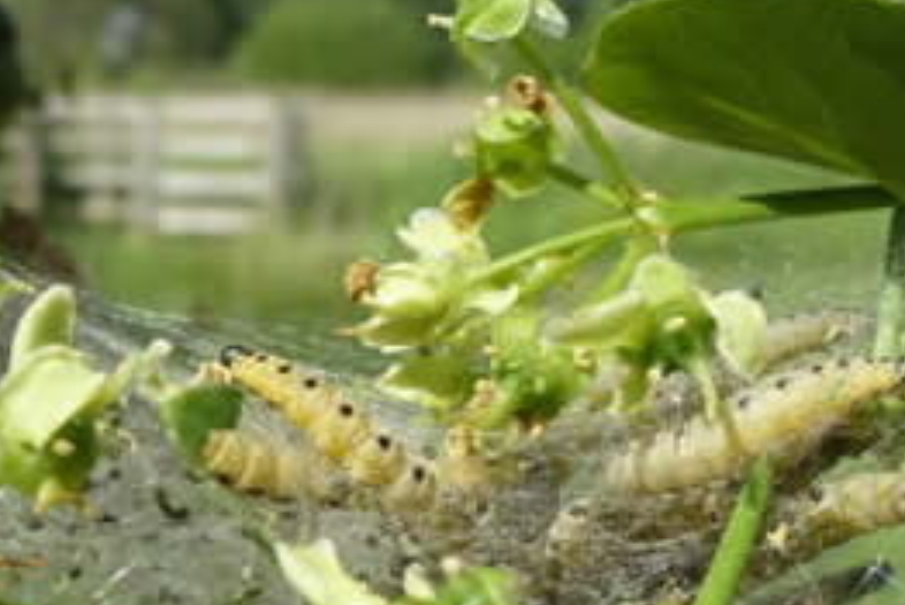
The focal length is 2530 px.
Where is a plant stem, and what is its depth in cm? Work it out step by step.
Pixel: (702, 219)
Edge pixels: (478, 274), (886, 191)
Span in the image = √((886 − 478)² + (274 − 191)²) = 416 px
True span ≈ 2.8 cm
Depth = focal length × true span / span in the image = 2530 × 2.8 / 416 = 17.0 cm
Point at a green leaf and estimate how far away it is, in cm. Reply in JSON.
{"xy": [854, 95], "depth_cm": 17.6}
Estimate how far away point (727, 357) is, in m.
0.155
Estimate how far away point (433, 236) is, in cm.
16.2
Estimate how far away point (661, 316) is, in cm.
15.4
